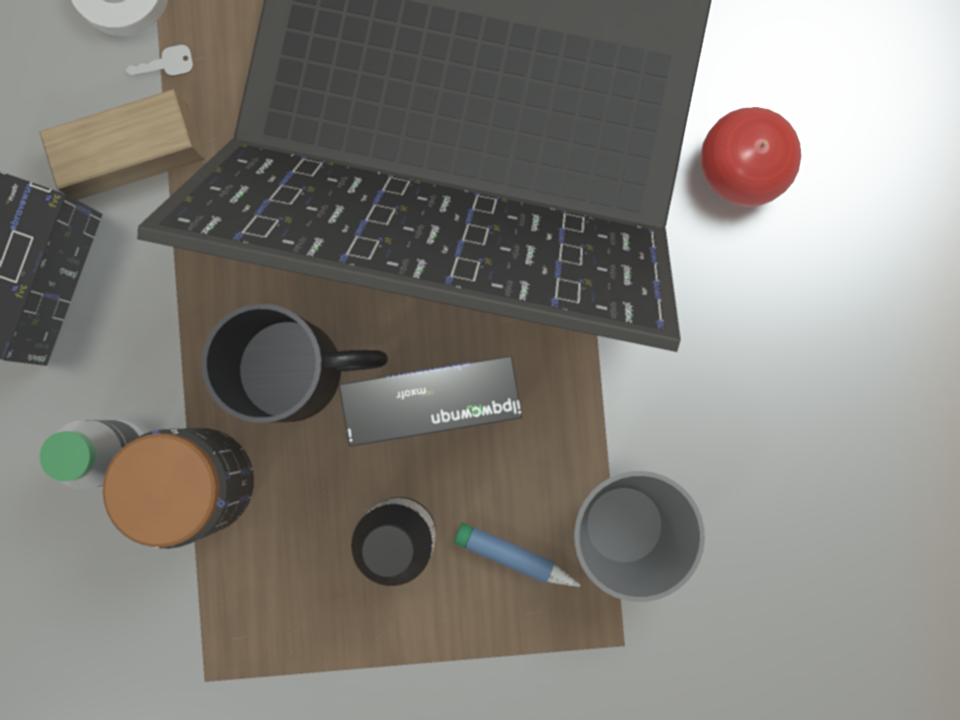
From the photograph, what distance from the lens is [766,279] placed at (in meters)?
0.83

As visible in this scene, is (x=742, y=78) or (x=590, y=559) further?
(x=742, y=78)

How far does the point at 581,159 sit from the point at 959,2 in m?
0.29

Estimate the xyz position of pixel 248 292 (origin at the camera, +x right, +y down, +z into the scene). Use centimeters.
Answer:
(-16.0, -4.7, 83.1)

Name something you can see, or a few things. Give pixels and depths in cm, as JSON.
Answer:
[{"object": "block", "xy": [122, 145], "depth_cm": 79.3}, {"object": "jar", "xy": [177, 486], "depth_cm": 70.8}]

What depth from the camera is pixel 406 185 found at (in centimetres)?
80.1

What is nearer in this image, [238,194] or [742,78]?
[238,194]

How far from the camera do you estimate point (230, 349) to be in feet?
2.56

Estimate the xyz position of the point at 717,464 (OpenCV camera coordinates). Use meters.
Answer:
(0.163, 0.072, 0.827)

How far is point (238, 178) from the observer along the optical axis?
753mm

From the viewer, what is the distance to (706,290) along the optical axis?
32.77 inches

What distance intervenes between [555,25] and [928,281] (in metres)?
0.31

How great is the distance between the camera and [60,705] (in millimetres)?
818

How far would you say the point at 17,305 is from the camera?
756 millimetres

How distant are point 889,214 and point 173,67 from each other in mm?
508

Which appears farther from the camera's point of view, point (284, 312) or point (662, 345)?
point (284, 312)

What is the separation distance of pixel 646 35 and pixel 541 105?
0.09 meters

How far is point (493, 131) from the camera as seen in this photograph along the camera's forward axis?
824mm
